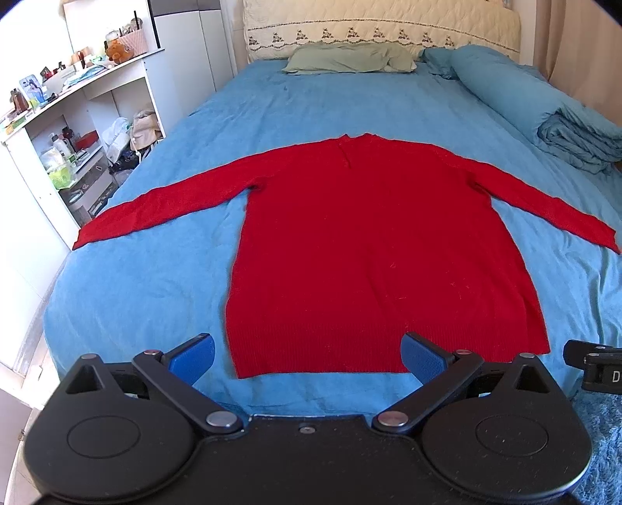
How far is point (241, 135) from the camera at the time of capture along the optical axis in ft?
2.339

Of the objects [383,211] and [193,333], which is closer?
[193,333]

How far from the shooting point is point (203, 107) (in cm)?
89.8

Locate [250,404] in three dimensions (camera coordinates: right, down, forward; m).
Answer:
(-0.064, 0.143, 0.284)

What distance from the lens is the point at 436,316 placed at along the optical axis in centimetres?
33.4

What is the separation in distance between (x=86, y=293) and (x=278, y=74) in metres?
1.273

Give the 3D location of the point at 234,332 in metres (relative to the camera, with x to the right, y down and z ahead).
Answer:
(-0.090, 0.073, 0.333)

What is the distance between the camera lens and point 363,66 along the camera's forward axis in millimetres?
1141

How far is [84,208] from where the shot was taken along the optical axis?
0.915 metres

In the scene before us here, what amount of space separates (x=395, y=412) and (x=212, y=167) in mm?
660

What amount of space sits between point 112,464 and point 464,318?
37.5 centimetres

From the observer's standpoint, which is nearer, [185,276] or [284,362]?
[284,362]

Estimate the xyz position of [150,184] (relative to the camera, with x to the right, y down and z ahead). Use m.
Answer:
(-0.372, -0.202, 0.582)

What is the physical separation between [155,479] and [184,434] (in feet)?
0.049

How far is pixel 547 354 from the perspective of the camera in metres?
0.279

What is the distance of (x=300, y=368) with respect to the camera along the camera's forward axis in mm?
307

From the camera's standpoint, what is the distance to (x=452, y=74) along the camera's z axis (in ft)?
3.537

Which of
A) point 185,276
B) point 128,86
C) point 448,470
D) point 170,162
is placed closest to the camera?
point 448,470

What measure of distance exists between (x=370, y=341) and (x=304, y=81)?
3.829 feet

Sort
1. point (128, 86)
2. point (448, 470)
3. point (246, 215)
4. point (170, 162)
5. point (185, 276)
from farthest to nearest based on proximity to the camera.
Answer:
point (128, 86)
point (170, 162)
point (246, 215)
point (185, 276)
point (448, 470)

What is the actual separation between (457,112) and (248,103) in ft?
2.415

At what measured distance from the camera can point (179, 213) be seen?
0.493 m

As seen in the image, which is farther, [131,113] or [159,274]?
[131,113]
